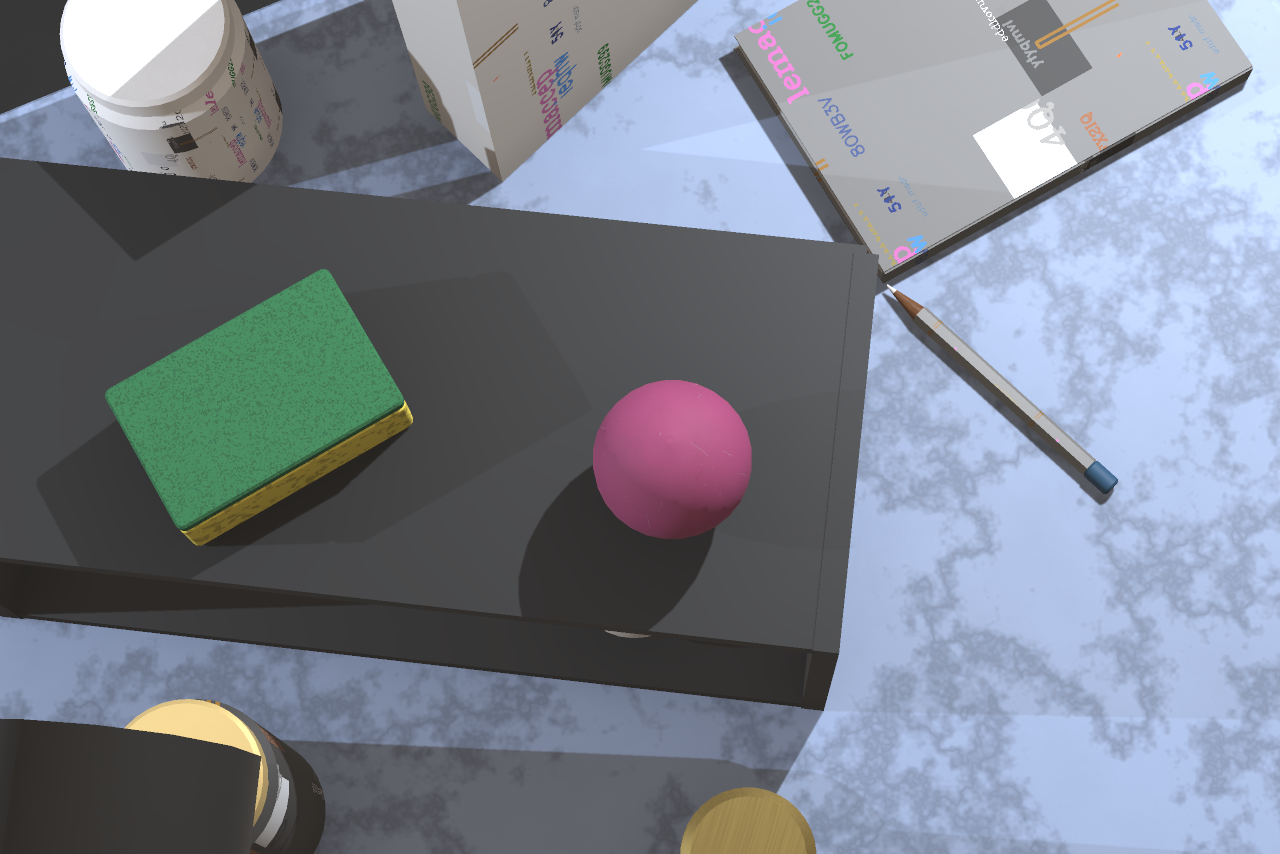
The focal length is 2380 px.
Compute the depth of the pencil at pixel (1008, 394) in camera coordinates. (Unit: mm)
About 1097 millimeters
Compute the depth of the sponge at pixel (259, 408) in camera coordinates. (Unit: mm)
About 921 millimeters
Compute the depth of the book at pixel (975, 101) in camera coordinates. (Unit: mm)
About 1128 millimeters
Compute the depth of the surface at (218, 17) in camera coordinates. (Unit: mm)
About 1040 millimeters
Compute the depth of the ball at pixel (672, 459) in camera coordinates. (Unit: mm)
About 882 millimeters
